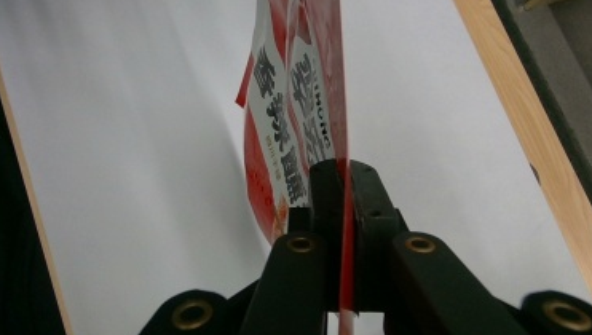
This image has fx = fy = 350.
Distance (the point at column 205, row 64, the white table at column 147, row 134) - 9.0 centimeters
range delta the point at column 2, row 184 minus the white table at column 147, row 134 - 5.2 centimeters
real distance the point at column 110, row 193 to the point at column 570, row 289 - 49.1 centimeters
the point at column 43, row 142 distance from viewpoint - 30.0 centimeters
